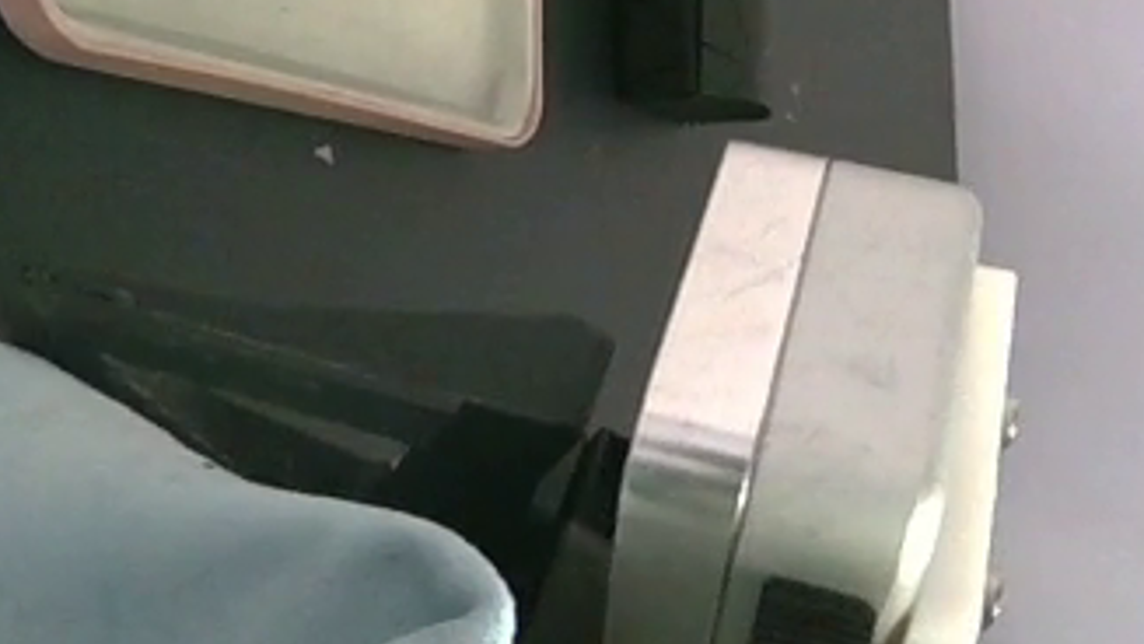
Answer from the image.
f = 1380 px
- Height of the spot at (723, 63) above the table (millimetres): 32
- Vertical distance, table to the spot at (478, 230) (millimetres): 0
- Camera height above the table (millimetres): 212
